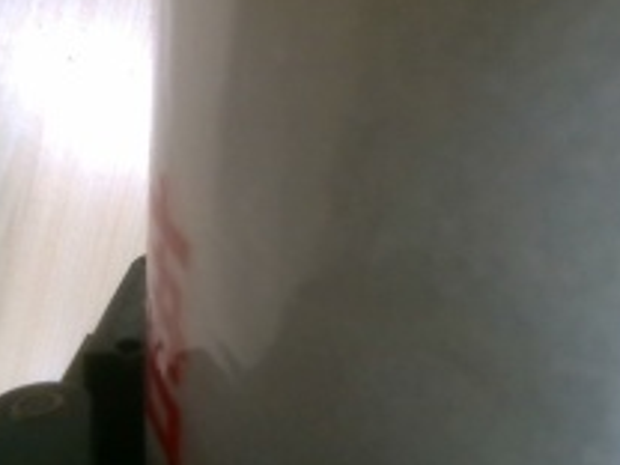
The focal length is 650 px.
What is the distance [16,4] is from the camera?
0.236 metres

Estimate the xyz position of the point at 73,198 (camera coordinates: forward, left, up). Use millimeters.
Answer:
(313, 118, 17)

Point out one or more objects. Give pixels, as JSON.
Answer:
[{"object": "bag", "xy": [529, 281]}]

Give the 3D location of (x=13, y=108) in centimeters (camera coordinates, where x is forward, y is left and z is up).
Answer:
(25.0, 11.8, 4.9)

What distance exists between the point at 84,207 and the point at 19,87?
9.1 cm

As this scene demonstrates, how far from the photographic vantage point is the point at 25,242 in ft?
0.926

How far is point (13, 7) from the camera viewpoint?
235mm

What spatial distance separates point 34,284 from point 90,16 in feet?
0.416

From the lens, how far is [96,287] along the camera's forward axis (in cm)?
36.5

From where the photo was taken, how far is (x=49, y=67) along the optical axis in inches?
10.51

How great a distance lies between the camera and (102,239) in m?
0.356

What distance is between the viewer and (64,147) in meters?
0.293

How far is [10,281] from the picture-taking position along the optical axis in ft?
0.918
